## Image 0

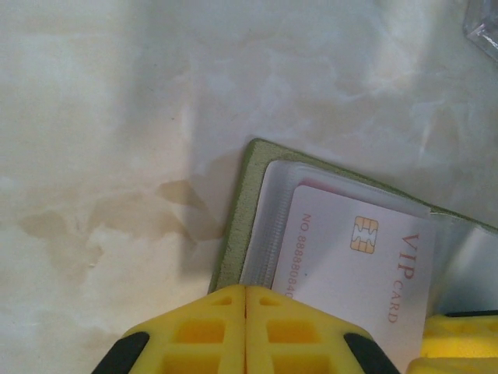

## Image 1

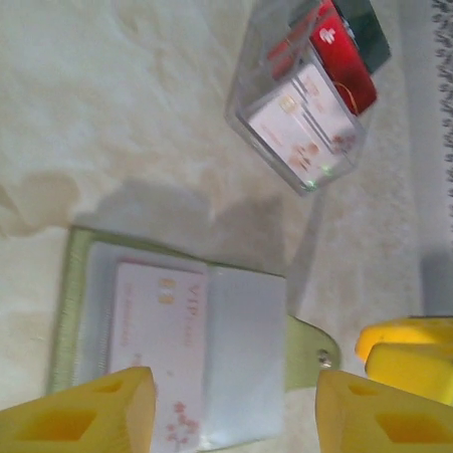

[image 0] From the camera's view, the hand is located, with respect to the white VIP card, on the left.
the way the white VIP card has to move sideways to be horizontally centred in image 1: right.
